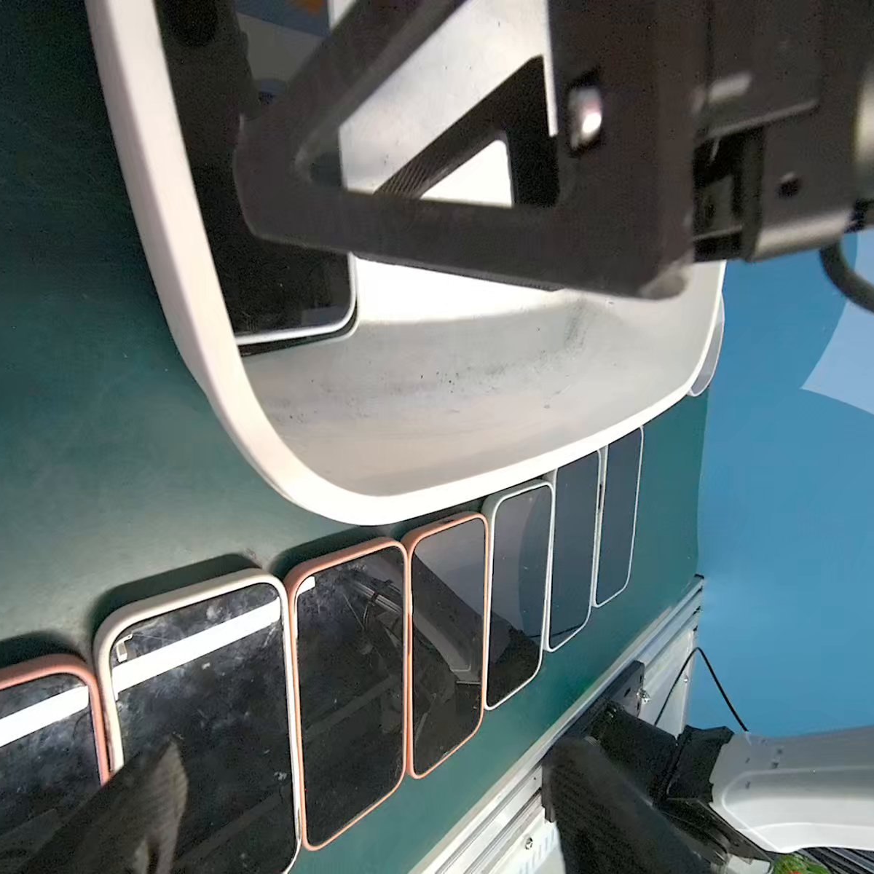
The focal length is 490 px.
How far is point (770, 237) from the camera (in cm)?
8.2
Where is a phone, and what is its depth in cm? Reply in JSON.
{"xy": [196, 666], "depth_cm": 19.6}
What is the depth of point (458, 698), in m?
0.326
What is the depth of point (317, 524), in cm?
23.4
